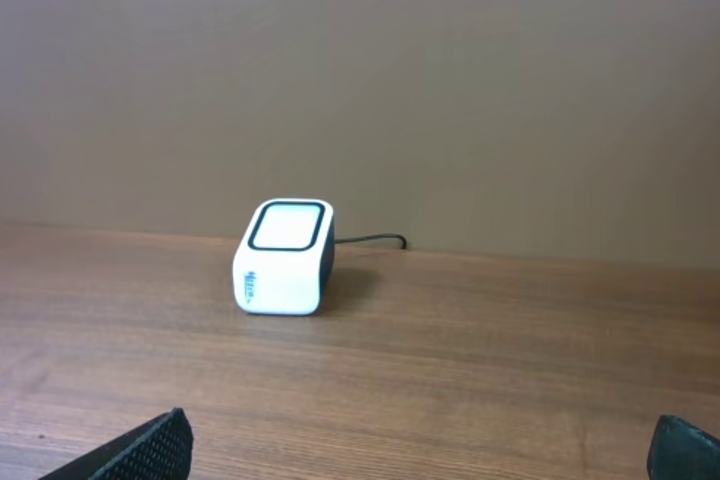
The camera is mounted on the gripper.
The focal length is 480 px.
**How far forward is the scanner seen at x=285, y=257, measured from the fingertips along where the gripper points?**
36.8 centimetres.

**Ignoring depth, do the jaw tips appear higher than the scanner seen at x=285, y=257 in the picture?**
No.

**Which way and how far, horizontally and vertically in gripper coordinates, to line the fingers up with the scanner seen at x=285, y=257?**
Left by 14.0 centimetres; down by 12.4 centimetres.

